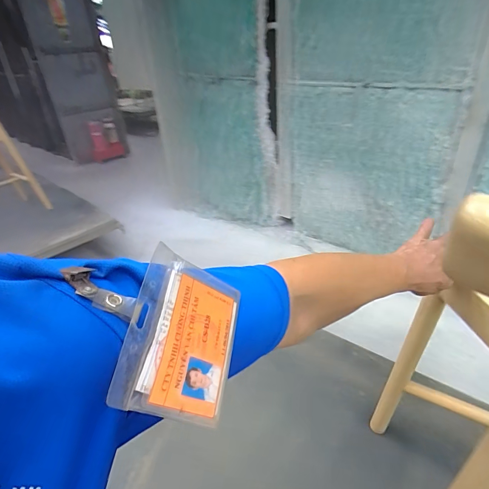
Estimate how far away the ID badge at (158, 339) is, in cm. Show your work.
Endpoints: (160, 241), (160, 417)
Actual size ≈ 11.2 cm
Apparent size = 417 - 241 = 176 px
Focal length ≈ 330 px
Depth = focal length × actual size / apparent size = 330 × 11.2 / 176 = 21.0 cm
